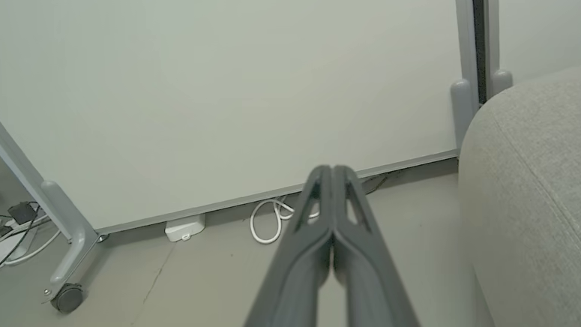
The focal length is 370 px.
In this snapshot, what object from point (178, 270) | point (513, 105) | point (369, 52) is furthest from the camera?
point (178, 270)

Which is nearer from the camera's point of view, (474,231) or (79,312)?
(474,231)

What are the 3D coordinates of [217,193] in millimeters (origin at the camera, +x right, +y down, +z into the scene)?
(-173, 72, 907)

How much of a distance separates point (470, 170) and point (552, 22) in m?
0.43

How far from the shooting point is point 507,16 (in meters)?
0.62

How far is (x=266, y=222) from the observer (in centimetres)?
92.1

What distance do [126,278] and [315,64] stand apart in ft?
2.22

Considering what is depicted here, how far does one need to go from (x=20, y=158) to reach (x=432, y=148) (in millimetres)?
940

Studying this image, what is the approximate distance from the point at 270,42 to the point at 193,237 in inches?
21.31

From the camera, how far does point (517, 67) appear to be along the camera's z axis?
67.2 centimetres

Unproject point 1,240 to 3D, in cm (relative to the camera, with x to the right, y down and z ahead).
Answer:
(-93.3, 25.0, 127.5)

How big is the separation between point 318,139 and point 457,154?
318mm

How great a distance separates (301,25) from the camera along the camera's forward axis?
67.0 centimetres

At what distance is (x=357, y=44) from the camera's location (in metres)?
0.68

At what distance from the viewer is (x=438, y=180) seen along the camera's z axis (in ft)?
2.76

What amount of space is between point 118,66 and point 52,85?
0.498 ft

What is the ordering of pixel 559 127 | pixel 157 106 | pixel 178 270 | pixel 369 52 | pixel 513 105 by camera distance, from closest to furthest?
pixel 559 127 → pixel 513 105 → pixel 369 52 → pixel 157 106 → pixel 178 270

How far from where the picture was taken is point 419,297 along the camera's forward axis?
24.03 inches

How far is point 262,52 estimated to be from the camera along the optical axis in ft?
2.32

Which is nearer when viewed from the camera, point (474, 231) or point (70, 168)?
point (474, 231)

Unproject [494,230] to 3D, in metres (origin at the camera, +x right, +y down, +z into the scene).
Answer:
(0.207, 0.069, 0.351)

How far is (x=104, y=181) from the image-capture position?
915mm

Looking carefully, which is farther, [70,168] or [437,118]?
[70,168]
